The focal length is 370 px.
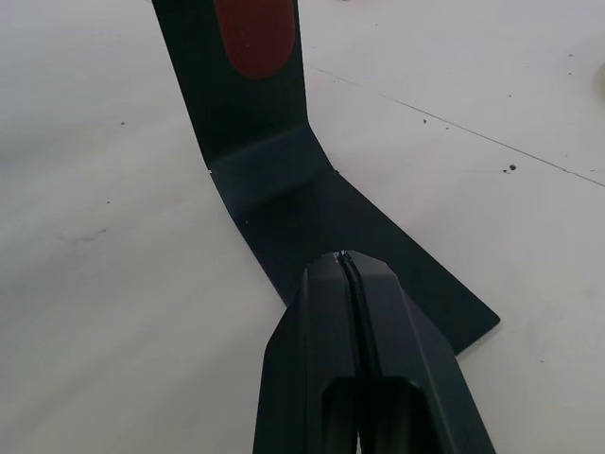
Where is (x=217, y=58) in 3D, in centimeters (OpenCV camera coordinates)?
(-2.9, -5.7, 12.5)

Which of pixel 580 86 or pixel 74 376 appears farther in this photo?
pixel 580 86

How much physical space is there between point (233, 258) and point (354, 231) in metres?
0.046

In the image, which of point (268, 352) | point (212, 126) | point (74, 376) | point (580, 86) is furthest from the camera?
point (580, 86)

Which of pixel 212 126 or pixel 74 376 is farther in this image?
pixel 212 126

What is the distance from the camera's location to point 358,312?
67 mm

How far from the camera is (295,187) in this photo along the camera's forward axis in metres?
0.158

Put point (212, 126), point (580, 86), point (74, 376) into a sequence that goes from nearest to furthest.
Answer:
point (74, 376) → point (212, 126) → point (580, 86)

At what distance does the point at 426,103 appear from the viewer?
0.203m

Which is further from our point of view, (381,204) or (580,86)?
(580,86)

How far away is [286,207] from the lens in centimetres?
15.0

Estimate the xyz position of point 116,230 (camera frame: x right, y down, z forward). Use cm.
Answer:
(-7.7, 0.2, 15.2)

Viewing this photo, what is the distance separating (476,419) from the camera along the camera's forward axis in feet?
0.187

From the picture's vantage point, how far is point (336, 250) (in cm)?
13.2

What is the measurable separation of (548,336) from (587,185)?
0.080 m

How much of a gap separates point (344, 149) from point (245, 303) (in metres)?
0.092

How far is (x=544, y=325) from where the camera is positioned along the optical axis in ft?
0.372

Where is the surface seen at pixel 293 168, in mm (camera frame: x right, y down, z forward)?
(-4, -24, 160)

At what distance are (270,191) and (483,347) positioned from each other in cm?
9.6

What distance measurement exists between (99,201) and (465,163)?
6.55 inches

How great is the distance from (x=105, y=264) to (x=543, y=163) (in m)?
0.191

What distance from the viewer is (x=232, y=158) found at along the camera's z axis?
0.154 m

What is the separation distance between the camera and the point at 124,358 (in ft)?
0.372
